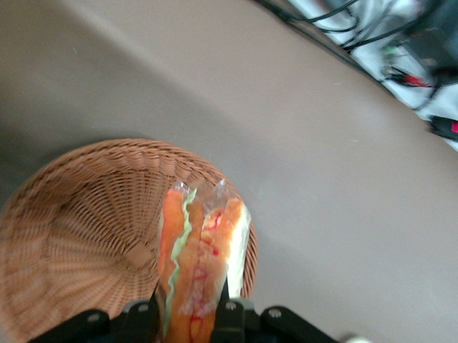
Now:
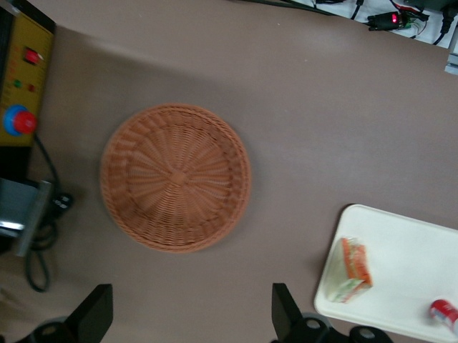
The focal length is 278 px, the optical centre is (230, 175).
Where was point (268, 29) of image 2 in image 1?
[322, 84]
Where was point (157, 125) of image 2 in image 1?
[130, 166]
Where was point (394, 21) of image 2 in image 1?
[456, 130]
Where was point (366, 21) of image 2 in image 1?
[429, 119]
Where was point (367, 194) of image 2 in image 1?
[375, 327]
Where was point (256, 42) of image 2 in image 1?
[304, 95]
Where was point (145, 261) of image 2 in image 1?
out of view
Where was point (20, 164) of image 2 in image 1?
out of view
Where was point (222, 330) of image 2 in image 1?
out of view
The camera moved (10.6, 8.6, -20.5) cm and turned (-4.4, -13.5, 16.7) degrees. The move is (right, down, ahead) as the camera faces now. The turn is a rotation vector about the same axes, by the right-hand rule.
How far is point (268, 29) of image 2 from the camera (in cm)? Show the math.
Same point in image 1: (322, 84)
Lens distortion: small
With the camera's turn undone = (322, 84) rotated by (4.4, 13.5, -16.7) degrees = (367, 12)
Shift in x = 367 - 268 = 99 px
Pixels from centre = 367 - 230 = 137 px
Depth = (focal length · move right - pixels from centre · move ahead) / shift = (278 · 10.6 - 137 · (-20.5)) / 99 = (2946.8 - (-2808.5)) / 99 = 5755.3 / 99 = 58.1 cm
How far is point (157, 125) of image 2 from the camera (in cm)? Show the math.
Same point in image 1: (130, 166)
Lens distortion: small
With the camera's turn undone = (130, 166) rotated by (4.4, 13.5, -16.7) degrees = (197, 164)
Shift in x = 197 - 157 = 40 px
Pixels from centre = 197 - 230 = -33 px
Depth = (focal length · move right - pixels from centre · move ahead) / shift = (278 · 10.6 - (-33) · (-20.5)) / 40 = (2946.8 - 676.5) / 40 = 2270.3 / 40 = 56.8 cm
